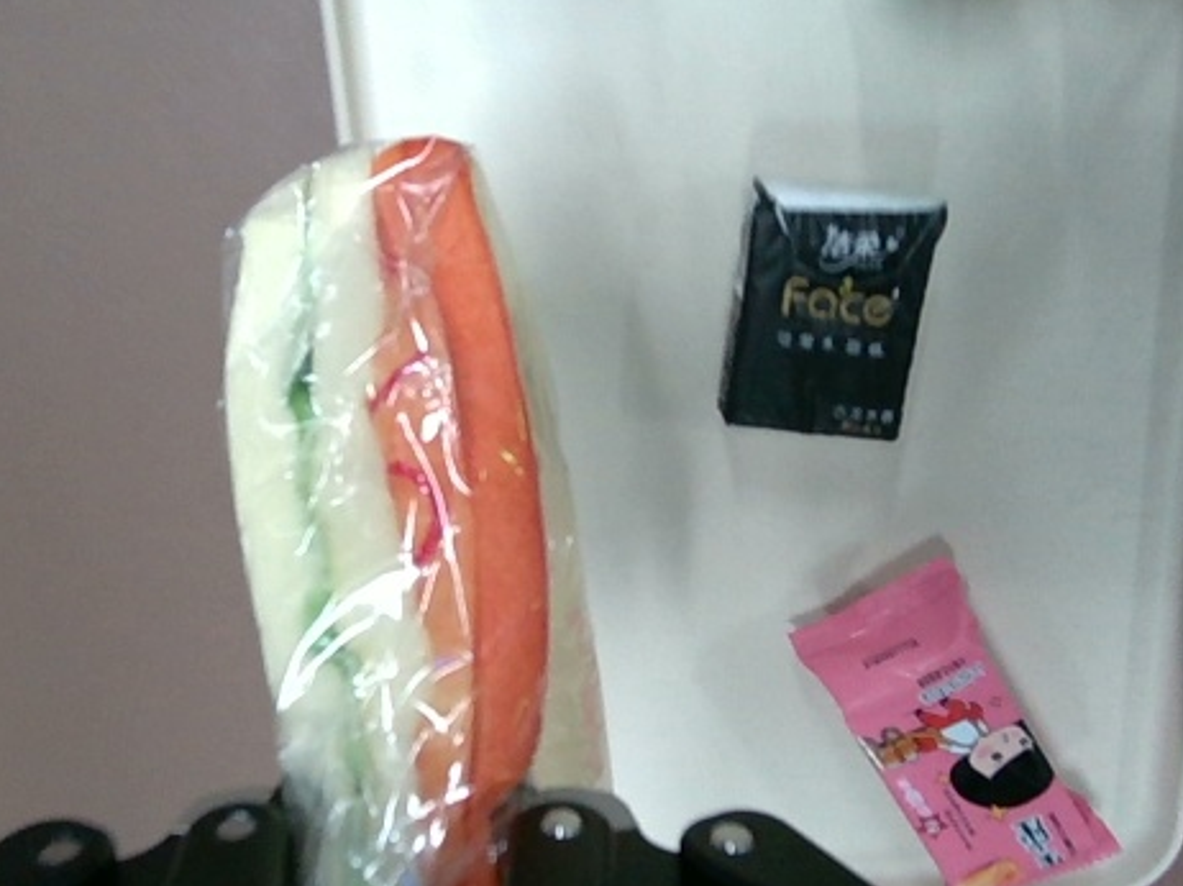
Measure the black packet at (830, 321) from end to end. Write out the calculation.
Real size ≈ 7.0 cm
Opposite edges: (814, 431), (850, 193)
Size in the image = √((850 - 814)² + (431 - 193)²) = 241 px
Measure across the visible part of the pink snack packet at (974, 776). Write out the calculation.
Real size ≈ 10.8 cm
Opposite edges: (868, 596), (1036, 881)
Size in the image = √((1036 - 868)² + (881 - 596)²) = 331 px
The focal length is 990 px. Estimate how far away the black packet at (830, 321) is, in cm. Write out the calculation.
Depth = focal length · real size / size in the image = 990 · 7.0 / 241 = 28.8 cm
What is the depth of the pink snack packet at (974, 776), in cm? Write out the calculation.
Depth = focal length · real size / size in the image = 990 · 10.8 / 331 = 32.3 cm
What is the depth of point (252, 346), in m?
0.156
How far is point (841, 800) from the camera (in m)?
0.361
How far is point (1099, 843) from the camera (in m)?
0.316
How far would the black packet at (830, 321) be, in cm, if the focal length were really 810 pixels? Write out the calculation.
Depth = focal length · real size / size in the image = 810 · 7.0 / 241 = 23.5 cm
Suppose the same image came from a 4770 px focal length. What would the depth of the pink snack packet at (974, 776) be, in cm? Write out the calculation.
Depth = focal length · real size / size in the image = 4770 · 10.8 / 331 = 155.6 cm
